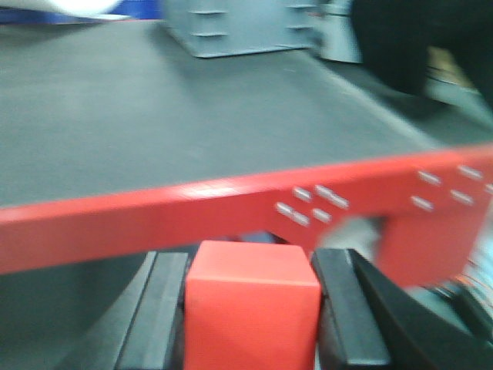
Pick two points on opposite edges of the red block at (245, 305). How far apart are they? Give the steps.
Real span: about 3.2 cm
Edges: (186, 305), (319, 305)
Span in pixels = 319 - 186 = 133 px
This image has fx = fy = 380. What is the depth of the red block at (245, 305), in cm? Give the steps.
Depth = focal length * real span / span in pixels = 380 * 3.2 / 133 = 9.1 cm
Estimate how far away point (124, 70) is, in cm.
106.5
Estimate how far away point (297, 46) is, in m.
1.198
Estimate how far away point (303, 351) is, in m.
0.095
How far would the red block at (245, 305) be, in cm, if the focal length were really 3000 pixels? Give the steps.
Depth = focal length * real span / span in pixels = 3000 * 3.2 / 133 = 72.2 cm
